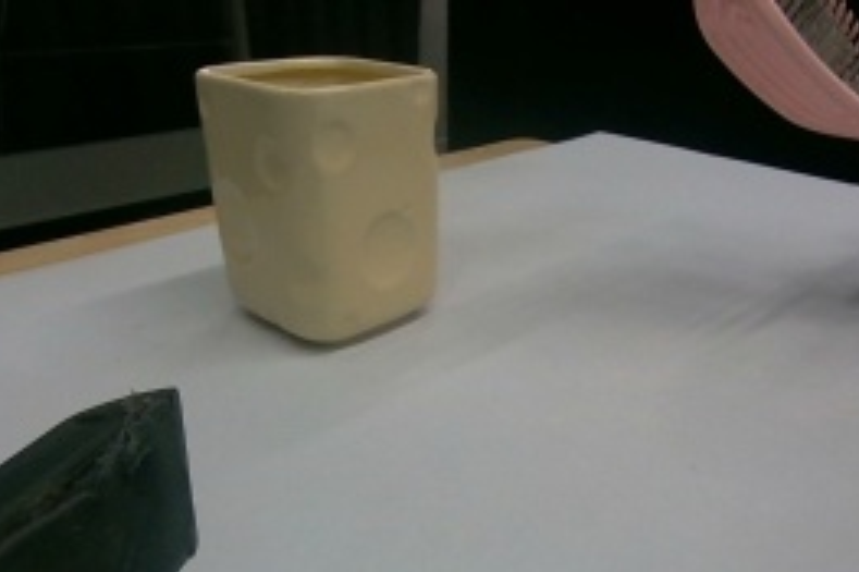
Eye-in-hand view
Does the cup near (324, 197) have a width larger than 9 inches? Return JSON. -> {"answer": false}
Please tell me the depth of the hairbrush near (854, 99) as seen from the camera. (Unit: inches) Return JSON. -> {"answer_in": 12.0}
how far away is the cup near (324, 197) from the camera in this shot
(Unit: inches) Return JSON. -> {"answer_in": 10.9}
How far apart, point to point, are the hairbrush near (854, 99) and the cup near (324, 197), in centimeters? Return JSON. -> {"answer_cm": 23.0}
